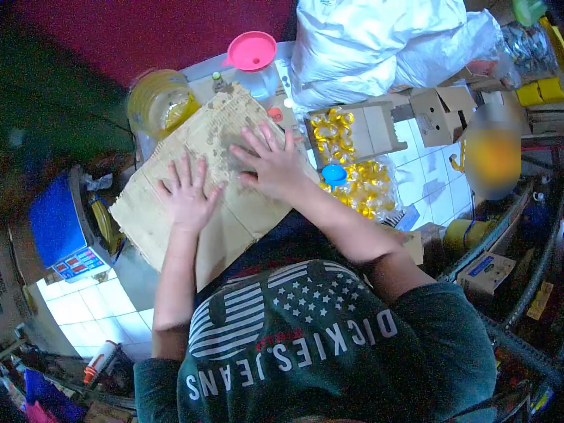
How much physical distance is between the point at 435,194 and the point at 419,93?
53.1 cm

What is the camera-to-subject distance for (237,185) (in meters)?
0.423

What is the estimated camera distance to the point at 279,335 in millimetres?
186

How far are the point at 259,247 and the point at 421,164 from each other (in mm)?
958

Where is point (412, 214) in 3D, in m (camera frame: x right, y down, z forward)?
(0.643, 0.018, 0.930)

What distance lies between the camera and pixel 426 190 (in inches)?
36.84

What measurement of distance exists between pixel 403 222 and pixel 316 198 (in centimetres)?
78.1

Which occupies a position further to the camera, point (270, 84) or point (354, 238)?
point (270, 84)

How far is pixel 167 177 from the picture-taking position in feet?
1.292

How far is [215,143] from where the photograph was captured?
0.414m

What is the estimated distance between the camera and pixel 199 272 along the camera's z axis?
40.1 cm

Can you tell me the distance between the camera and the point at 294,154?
400 millimetres

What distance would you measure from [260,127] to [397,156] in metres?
0.789

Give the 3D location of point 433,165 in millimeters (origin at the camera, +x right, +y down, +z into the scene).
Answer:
(804, -236, 921)

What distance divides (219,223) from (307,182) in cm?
19.4

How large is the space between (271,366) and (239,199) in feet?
1.049

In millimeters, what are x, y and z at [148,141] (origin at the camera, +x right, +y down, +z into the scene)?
(-487, -253, 651)

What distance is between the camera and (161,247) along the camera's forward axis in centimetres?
39.9

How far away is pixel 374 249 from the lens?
1.009 ft
